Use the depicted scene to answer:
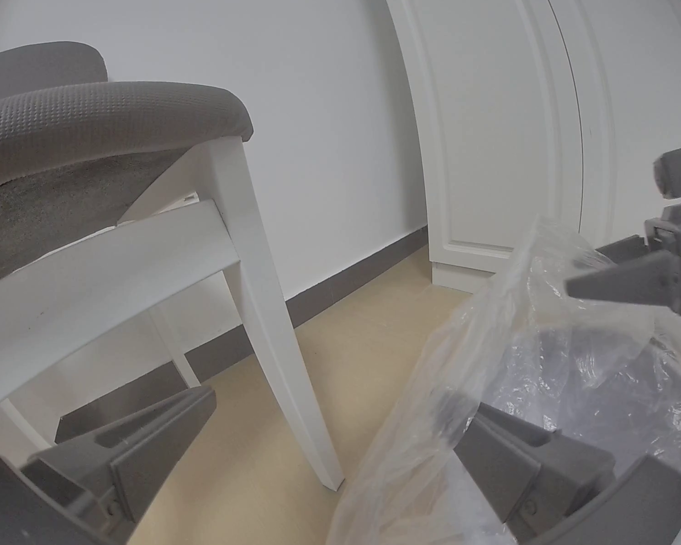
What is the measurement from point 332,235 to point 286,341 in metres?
0.571

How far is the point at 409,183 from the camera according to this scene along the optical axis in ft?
3.119

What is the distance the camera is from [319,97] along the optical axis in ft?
1.913

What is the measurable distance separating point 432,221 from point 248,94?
0.592 meters

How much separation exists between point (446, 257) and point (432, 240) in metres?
0.067

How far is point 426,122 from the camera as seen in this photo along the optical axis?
1.800ft

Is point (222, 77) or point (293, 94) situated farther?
point (293, 94)

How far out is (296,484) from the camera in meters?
0.271

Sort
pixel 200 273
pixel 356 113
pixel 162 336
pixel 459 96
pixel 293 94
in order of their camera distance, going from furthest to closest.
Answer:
pixel 356 113 > pixel 293 94 > pixel 459 96 > pixel 162 336 > pixel 200 273

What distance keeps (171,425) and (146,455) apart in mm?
14

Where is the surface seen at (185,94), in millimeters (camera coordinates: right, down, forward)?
(-62, -75, 71)

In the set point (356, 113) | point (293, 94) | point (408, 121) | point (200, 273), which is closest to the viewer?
point (200, 273)

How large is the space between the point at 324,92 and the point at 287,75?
0.128 metres

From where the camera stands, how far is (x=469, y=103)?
0.451 m

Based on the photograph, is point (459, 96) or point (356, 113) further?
point (356, 113)

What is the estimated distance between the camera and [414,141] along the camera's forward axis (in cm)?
93.7

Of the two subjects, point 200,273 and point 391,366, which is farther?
point 391,366

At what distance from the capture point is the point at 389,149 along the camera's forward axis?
0.830 meters

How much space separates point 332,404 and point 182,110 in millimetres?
468

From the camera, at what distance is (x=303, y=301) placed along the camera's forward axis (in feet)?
2.216

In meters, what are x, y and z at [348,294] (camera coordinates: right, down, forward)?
(0.028, 0.076, 0.799)

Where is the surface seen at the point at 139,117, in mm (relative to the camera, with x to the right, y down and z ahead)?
(-72, -58, 58)

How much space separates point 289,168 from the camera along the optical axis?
572 mm
